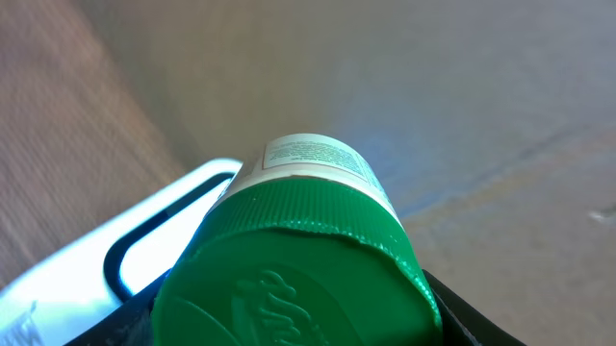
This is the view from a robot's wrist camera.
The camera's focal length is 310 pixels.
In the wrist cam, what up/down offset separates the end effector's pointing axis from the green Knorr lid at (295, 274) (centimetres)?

The green Knorr lid at (295, 274) is 3 cm up.

